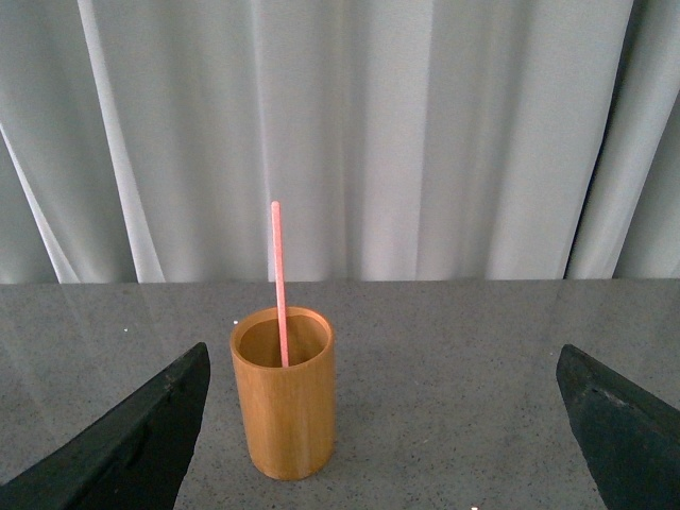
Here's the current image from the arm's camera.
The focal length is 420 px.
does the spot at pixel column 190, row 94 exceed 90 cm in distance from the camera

Nope.

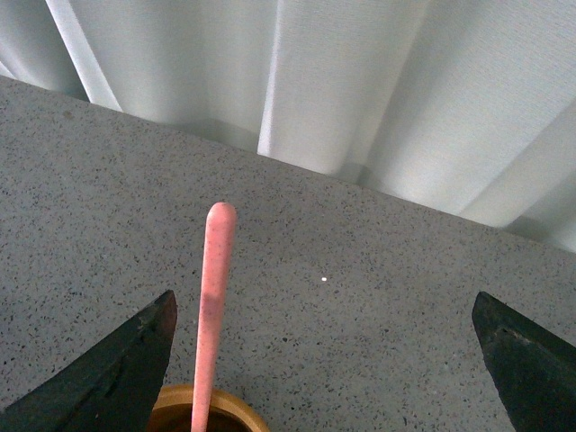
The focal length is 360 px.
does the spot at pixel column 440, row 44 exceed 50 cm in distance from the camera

Nope.

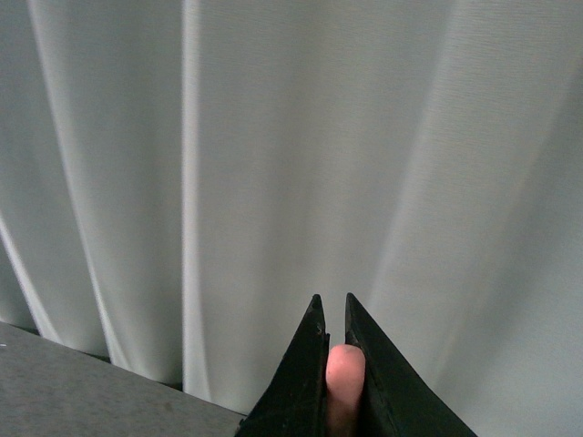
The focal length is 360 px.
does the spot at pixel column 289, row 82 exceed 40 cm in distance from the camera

Nope.

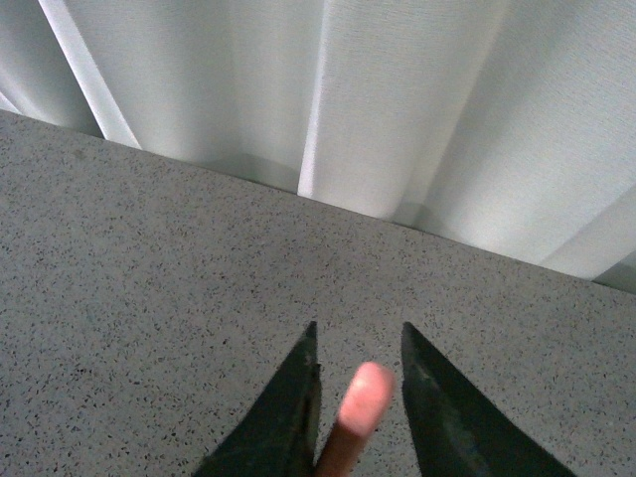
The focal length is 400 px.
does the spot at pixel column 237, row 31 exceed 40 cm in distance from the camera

Nope.

